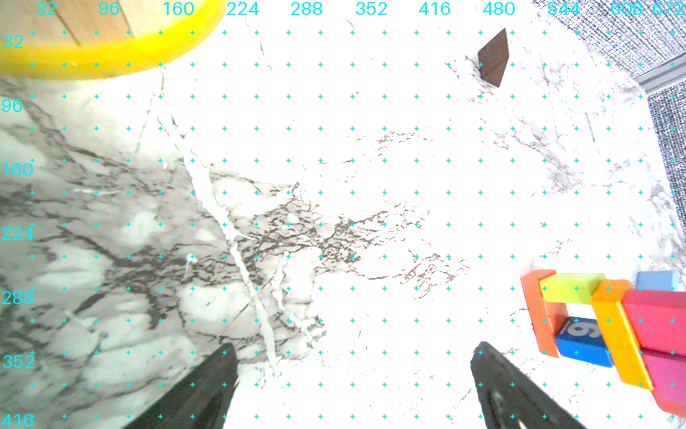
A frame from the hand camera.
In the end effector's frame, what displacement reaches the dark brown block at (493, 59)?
Right 13.4 centimetres, up 11.3 centimetres, forward 19.8 centimetres.

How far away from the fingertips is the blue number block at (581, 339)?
18.9 centimetres.

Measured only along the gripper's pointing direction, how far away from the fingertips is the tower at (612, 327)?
4.5 centimetres.

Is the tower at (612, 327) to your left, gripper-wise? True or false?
False.

